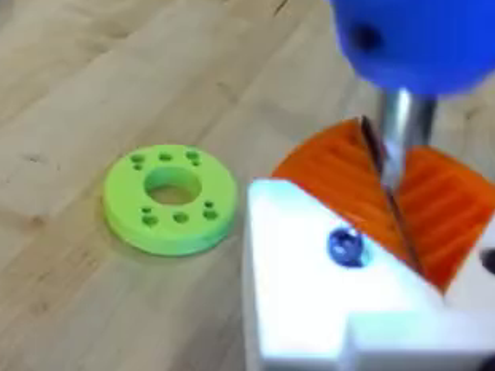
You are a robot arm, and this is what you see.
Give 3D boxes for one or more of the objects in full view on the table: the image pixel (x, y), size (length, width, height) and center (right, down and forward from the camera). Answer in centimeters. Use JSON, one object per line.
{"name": "lime green ring", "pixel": [196, 226], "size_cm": [8.2, 8.1, 2.2], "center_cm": [-5.1, 1.1, 38.3]}

